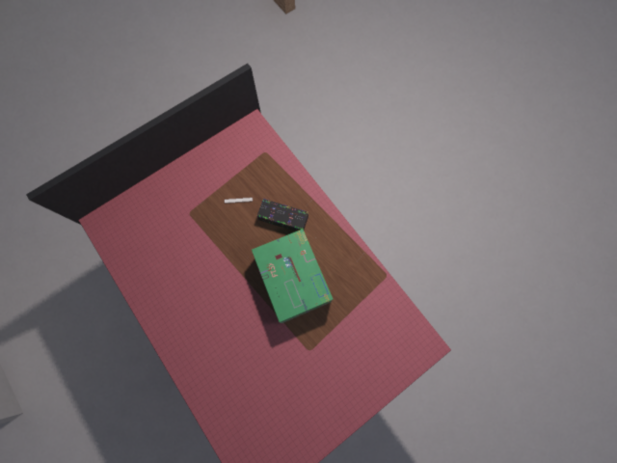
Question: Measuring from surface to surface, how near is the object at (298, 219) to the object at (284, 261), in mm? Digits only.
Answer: 12

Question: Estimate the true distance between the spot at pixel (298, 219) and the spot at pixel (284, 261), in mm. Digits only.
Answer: 148

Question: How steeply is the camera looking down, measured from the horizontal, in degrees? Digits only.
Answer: 74

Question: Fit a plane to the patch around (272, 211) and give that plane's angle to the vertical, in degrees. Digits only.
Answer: 90

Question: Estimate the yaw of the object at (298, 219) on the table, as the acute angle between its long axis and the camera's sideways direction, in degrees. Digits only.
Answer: 17

